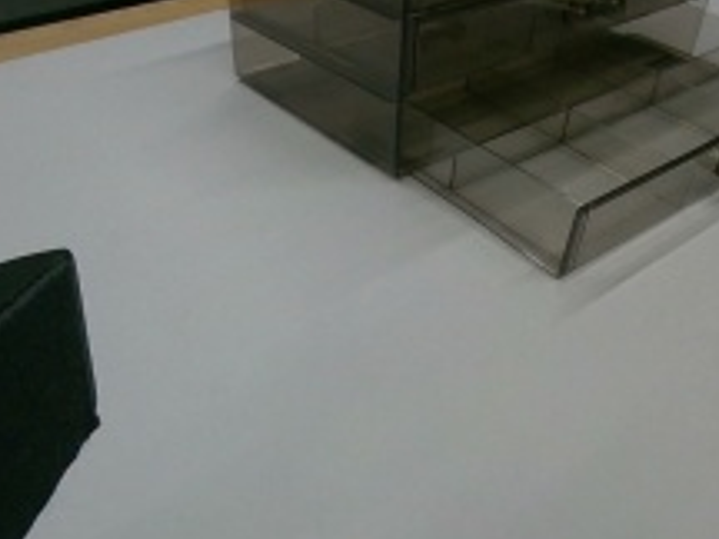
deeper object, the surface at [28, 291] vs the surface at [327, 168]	surface at [327, 168]
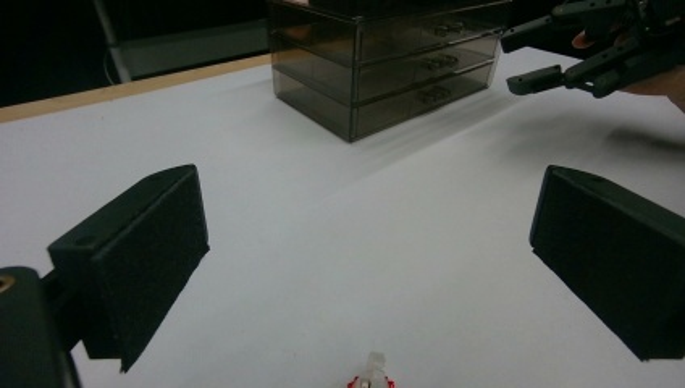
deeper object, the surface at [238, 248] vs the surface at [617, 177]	surface at [617, 177]
